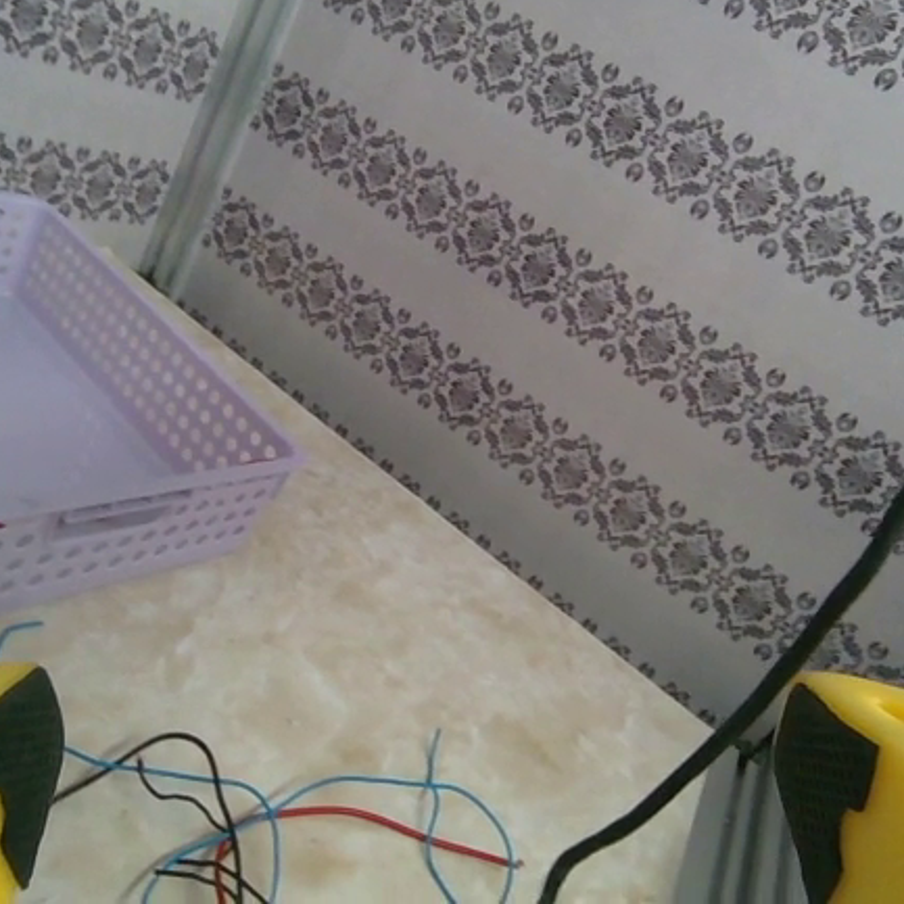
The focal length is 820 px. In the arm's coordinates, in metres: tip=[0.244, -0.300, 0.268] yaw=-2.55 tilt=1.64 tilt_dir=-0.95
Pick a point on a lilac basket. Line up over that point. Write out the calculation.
Lilac basket: pixel (69, 518)
Going straight down, the gripper lands: below the image
Gap right in the image ≈ -0.083 m
Gap up in the image ≈ 0.249 m
Image right, in the arm's axes = (cos(yaw), sin(yaw)) = (cos(-2.55), sin(-2.55)) = (-0.830, -0.558)
Image up, in the arm's axes = (-sin(yaw), cos(yaw)) = (0.558, -0.830)
Move = gap right · image right + gap up · image up = -0.083 · (-0.830, -0.558) + 0.249 · (0.558, -0.830) = (0.208, -0.160) m
New position = tip + move = (0.244, -0.300) + (0.208, -0.160) = (0.452, -0.460) m
Length of the move = √(0.208² + (-0.160)²) = 0.262 m
Lined up before moving (within 0.02 m)? 0.262 ≥ 0.02, so no
